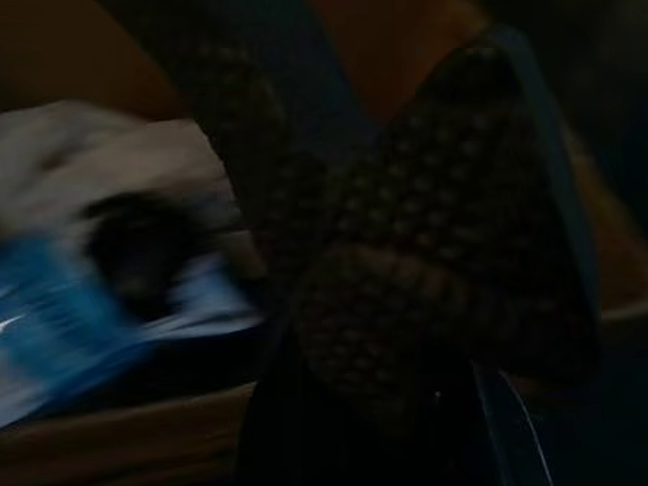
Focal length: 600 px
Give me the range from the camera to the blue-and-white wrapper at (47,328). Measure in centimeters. 33.2 centimeters.
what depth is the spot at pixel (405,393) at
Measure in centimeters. 6.6 centimeters.
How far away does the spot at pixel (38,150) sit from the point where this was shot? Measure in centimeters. 40.4 centimeters.
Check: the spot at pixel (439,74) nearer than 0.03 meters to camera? No.
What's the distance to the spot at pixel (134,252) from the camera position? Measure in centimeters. 35.1 centimeters.
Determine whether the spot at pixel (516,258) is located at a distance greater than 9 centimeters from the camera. No.
